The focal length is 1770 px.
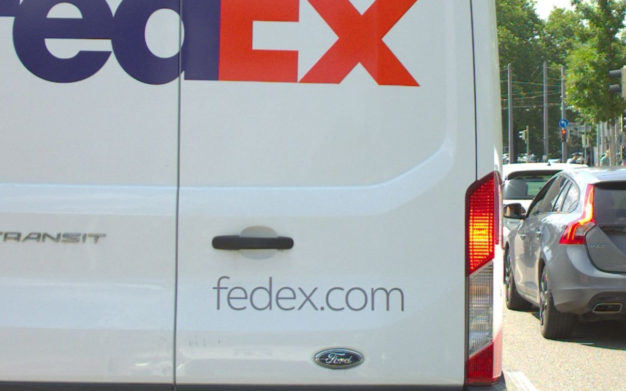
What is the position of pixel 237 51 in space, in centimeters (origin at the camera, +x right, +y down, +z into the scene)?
(-22, -42, 519)

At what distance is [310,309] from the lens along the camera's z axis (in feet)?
17.0

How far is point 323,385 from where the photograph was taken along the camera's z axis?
202 inches

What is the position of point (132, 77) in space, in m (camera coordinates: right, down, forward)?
(-0.53, -0.34, 5.20)

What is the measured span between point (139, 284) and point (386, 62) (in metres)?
0.98

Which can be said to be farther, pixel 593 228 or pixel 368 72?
pixel 593 228

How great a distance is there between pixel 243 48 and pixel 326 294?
2.50 ft

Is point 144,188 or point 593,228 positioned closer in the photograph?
point 144,188

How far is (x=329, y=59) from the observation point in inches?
204

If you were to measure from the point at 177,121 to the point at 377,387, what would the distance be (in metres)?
0.97

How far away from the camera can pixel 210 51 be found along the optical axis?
5180mm

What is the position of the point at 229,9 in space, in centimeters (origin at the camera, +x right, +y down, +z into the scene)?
(-25, -54, 520)

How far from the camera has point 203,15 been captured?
5202 millimetres

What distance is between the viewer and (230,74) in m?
5.22

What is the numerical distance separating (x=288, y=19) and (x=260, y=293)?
801 mm

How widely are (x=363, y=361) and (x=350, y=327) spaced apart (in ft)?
0.35

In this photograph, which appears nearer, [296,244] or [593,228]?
[296,244]

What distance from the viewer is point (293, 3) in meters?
5.25

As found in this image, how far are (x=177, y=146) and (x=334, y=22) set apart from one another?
593 millimetres

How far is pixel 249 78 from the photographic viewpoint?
17.0 feet

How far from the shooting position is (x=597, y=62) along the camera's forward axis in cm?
4091
